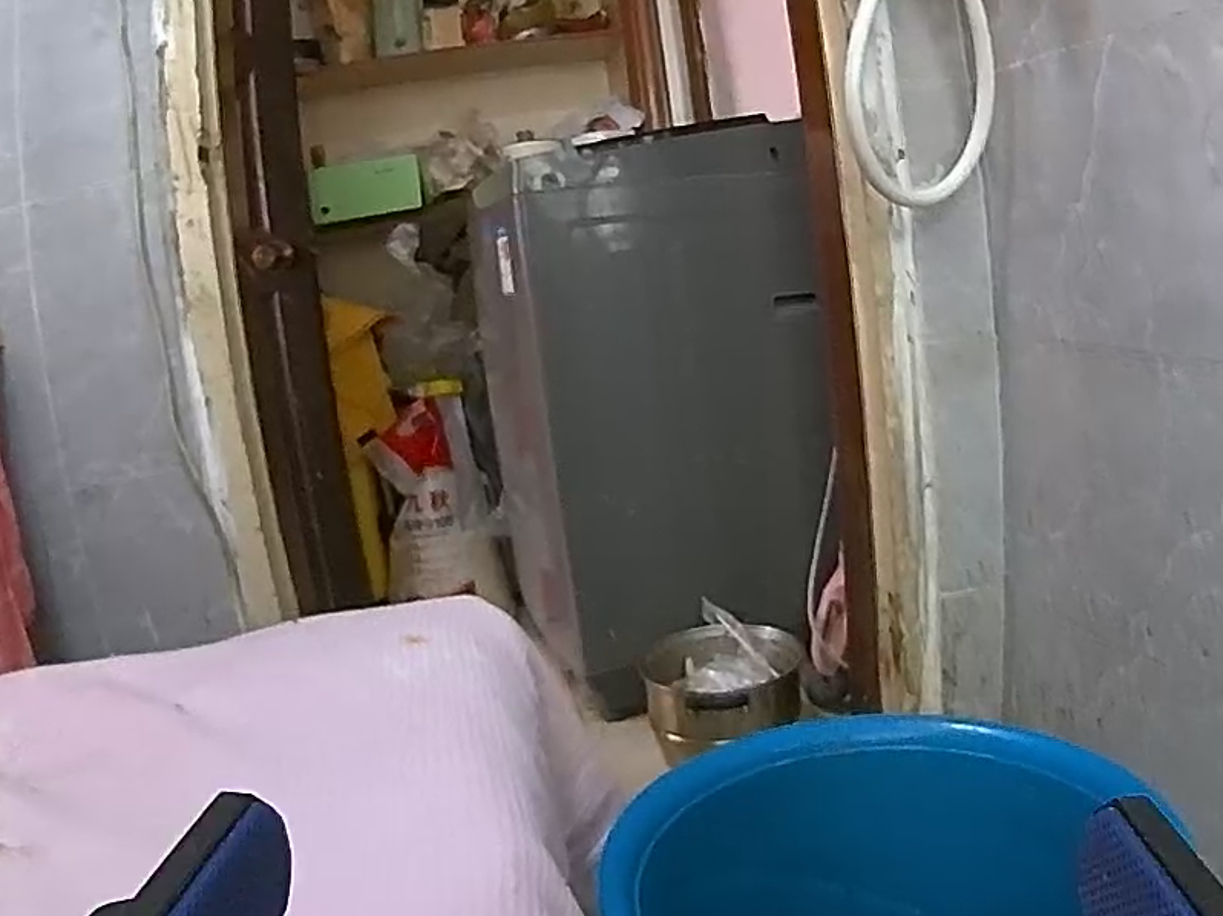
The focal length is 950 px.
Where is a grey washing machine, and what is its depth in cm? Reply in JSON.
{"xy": [650, 331], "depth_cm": 131.2}
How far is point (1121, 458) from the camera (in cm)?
83.4
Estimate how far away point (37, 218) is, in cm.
74.8
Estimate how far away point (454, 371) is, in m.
1.88
